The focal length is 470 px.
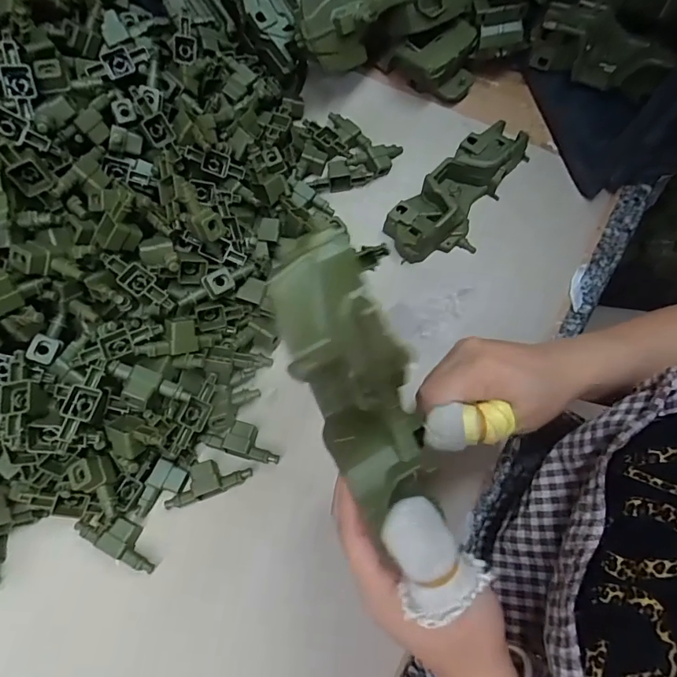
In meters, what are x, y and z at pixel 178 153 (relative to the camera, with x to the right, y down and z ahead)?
(-0.137, -0.159, 0.400)

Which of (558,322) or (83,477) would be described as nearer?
(83,477)

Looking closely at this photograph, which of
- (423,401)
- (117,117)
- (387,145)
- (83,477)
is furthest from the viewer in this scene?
(387,145)

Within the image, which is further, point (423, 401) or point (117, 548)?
point (117, 548)

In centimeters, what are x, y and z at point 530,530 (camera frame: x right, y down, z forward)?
(14.6, 14.6, 35.4)

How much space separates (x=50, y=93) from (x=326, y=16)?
0.249 metres

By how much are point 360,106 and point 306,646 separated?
1.746 feet

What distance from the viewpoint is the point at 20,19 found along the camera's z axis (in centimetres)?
33.3

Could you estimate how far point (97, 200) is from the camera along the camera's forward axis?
34.8 cm

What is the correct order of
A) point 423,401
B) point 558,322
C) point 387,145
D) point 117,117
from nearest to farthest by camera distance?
point 423,401, point 117,117, point 558,322, point 387,145

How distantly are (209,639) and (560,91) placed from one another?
64.2cm

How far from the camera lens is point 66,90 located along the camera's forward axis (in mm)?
367

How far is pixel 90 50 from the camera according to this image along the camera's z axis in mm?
404

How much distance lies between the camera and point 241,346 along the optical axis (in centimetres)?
38.2

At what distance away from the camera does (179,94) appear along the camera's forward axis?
0.417 meters

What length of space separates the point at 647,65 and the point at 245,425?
52.0cm

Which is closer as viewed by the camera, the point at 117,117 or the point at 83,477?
the point at 83,477

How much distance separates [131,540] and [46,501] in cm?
6.7

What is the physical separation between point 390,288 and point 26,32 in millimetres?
341

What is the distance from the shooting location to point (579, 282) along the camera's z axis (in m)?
0.449

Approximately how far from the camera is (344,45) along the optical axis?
0.450 m

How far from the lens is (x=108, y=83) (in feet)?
1.288

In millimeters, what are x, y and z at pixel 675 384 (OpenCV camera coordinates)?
(198, 27, 275)
